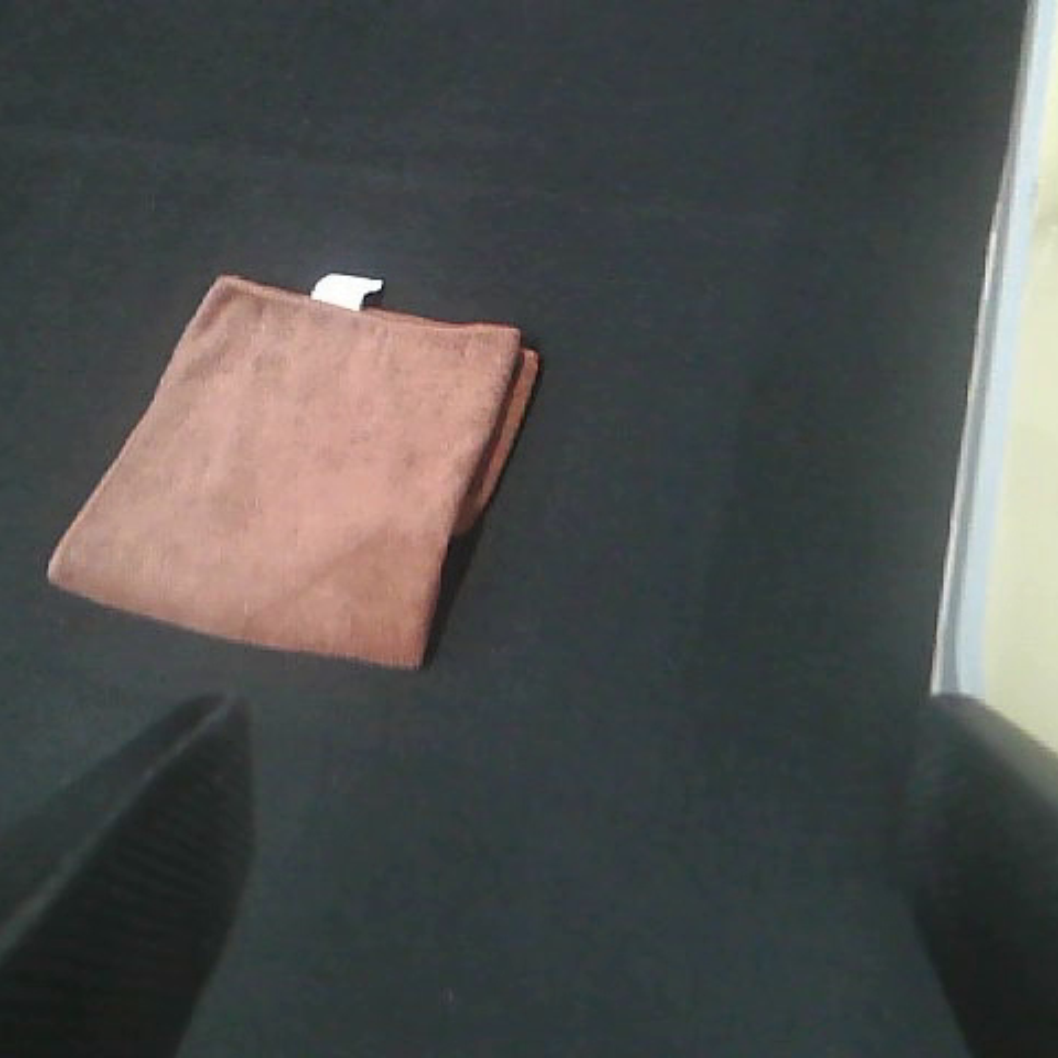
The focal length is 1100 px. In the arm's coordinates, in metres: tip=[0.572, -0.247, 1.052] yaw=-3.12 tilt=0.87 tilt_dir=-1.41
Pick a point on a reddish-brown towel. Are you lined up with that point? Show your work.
Reddish-brown towel: at (318, 441)
Spot straight below the gripper: (697, 991)
Offset right in the picture ≈ -0.156 m
Offset up in the picture ≈ 0.226 m
Picture right, in the arm's axes = (cos(yaw), sin(yaw)) = (cos(-3.12), sin(-3.12)) = (-1.000, -0.022)
Picture up, in the arm's axes = (-sin(yaw), cos(yaw)) = (0.022, -1.000)
Move = offset right × picture right + offset up × picture up = -0.156 × (-1.000, -0.022) + 0.226 × (0.022, -1.000) = (0.161, -0.223) m
Target = tip + move = (0.572, -0.247) + (0.161, -0.223) = (0.733, -0.470) m
Length of the move = √(0.161² + (-0.223)²) = 0.275 m
Lined up (within 0.02 m)? 0.275 ≥ 0.02, so no
